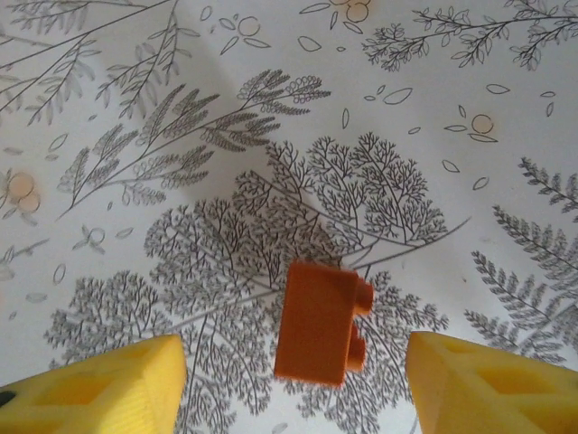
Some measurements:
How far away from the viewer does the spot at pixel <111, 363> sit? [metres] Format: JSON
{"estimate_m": 0.074}

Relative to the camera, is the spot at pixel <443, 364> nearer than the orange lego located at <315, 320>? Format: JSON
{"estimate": true}

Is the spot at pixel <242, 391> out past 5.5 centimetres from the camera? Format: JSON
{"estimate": true}

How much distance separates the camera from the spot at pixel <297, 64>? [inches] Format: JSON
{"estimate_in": 5.2}

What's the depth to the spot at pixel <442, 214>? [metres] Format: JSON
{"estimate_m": 0.126}

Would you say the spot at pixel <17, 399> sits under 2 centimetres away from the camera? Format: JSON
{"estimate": false}

